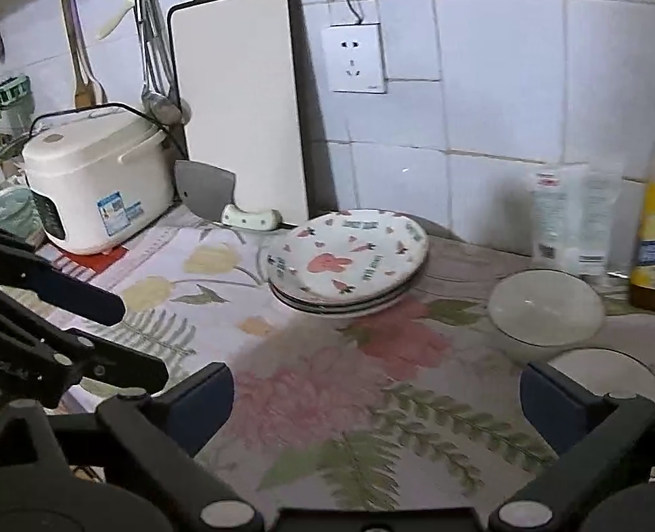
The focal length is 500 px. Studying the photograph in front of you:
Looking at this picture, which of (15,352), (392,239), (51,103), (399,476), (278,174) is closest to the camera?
(15,352)

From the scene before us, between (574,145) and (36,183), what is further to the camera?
(36,183)

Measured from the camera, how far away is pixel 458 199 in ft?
2.167

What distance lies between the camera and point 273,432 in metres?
0.473

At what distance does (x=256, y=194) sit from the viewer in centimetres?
80.5

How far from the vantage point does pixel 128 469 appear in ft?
0.245

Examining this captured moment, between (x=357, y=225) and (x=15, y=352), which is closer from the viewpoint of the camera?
(x=15, y=352)

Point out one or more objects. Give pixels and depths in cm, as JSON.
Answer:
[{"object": "white rice cooker", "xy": [94, 183], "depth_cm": 76.8}]

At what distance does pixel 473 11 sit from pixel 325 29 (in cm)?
20.7

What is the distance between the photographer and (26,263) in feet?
0.782

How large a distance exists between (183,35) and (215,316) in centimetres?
46.5

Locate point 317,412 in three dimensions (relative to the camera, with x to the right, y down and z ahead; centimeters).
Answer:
(-1.2, 14.5, 48.7)

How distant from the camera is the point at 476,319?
0.553 meters

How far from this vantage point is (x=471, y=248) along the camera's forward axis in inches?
26.47

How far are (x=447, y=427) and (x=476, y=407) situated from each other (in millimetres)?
36

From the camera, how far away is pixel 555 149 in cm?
54.0

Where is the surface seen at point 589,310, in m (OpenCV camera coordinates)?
(0.261, 0.046, 0.458)

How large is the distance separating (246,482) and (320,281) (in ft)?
0.902
